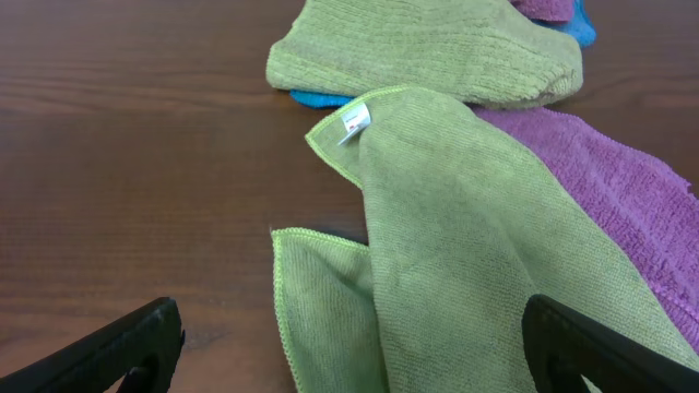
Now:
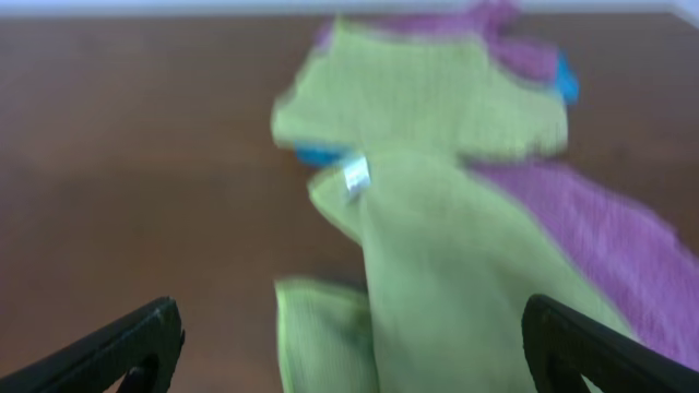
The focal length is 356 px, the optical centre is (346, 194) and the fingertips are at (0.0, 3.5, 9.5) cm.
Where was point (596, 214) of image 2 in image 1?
[609, 160]
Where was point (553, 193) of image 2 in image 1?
[564, 138]
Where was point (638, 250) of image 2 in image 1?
[651, 197]
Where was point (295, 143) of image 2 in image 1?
[292, 92]
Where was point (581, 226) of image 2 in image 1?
[593, 171]
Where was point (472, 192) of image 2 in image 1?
[479, 135]
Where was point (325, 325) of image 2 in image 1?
[324, 277]
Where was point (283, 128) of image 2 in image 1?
[278, 74]
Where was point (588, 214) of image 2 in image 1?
[600, 159]
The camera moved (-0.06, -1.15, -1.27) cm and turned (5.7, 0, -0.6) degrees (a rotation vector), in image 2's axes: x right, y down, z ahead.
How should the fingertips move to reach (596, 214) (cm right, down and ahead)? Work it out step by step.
Same point in image 1: (609, 160)
Lens distortion: small
With the camera's turn undone = (609, 160) rotated by (-5.7, 0, 0.6) degrees = (608, 198)
Parallax in y = 198 - 214 = -16 px
Pixels from centre = 198 - 194 = 4 px
Depth = (focal length * move down - pixels from centre * move ahead) / parallax = (356 * (-1.15) - 4 * (-1.27)) / (-16) = (-409.4 - (-5.08)) / (-16) = -404.32 / (-16) = 25.3 cm
Right of the camera ~ 18.1 cm
Down from the camera ~ 1.4 cm
Offset = (right, down, depth) - fingertips = (18.1, 1.4, 25.3) - (0.0, 3.5, 9.5) = (18.1, -2.1, 15.8) cm
Is that point where the fingertips would close? no
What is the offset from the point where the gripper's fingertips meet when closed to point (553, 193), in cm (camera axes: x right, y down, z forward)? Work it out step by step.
Same point in image 1: (564, 138)
Lens distortion: small
With the camera's turn undone = (564, 138) rotated by (-5.7, 0, 0.6) degrees = (562, 176)
Parallax in y = 176 - 193 = -17 px
Pixels from centre = 176 - 194 = -18 px
Depth = (focal length * move down - pixels from centre * move ahead) / parallax = (356 * (-1.15) - (-18) * (-1.27)) / (-17) = (-409.4 - 22.86) / (-17) = -432.26 / (-17) = 25.4 cm
Right of the camera = (x - centre x) * depth / focal length = (553 - 346) * 25.4 / 356 = 14.8 cm
Down from the camera = (y - centre y) * depth / focal length = (193 - 194) * 25.4 / 356 = -0.1 cm
Offset = (right, down, depth) - fingertips = (14.8, -0.1, 25.4) - (0.0, 3.5, 9.5) = (14.8, -3.6, 15.9) cm
Is that point where the fingertips would close? no
